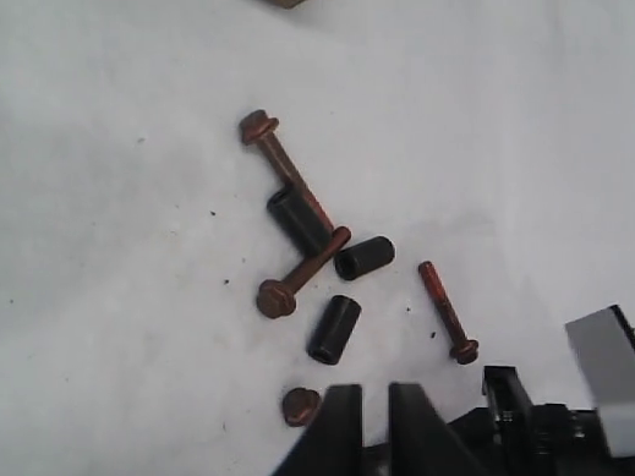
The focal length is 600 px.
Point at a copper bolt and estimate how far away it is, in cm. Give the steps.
Position in the image: (301, 403)
Edge pixels: (301, 388), (301, 426)
Span in the image = 426 − 388 = 38 px
Real span ≈ 1.8 cm
Distance from the camera = focal length × real span ÷ span in the image = 600 × 1.8 ÷ 38 = 28.4 cm
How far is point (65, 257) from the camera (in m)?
0.23
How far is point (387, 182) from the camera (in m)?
0.37
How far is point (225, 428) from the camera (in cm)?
27.2
